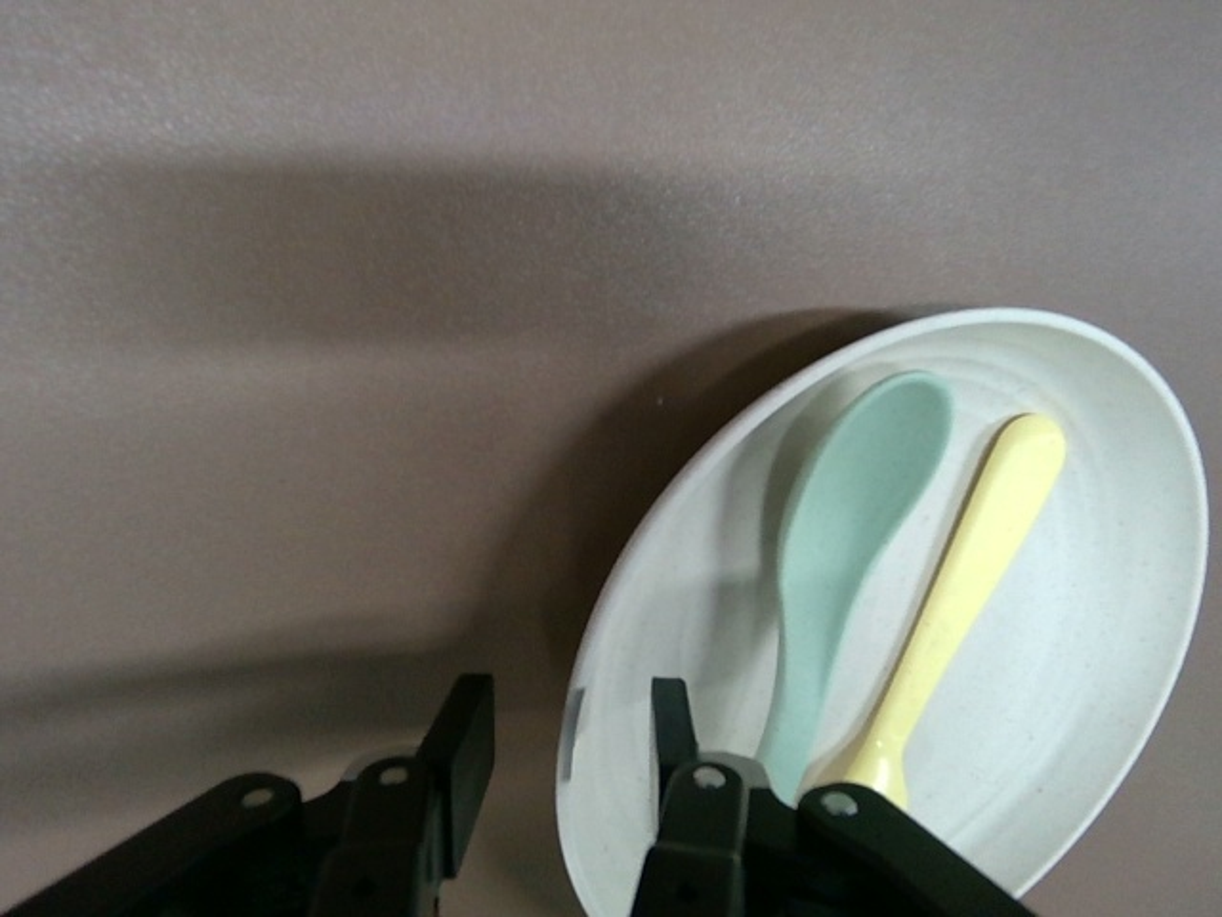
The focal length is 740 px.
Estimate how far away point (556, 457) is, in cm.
16.3
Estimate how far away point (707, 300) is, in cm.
16.5
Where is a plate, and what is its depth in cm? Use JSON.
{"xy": [1148, 631], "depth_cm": 22.9}
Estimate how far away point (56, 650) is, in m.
0.138
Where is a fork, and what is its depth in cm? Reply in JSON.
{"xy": [965, 574], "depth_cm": 20.7}
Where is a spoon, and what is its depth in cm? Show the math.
Location: (850, 535)
Opposite edges: (770, 706), (909, 376)
Span in the image = √((909 - 770)² + (706 - 376)²) = 358 px
Physical span ≈ 9.0 cm
Depth = focal length × physical span / span in the image = 740 × 9.0 / 358 = 18.6 cm
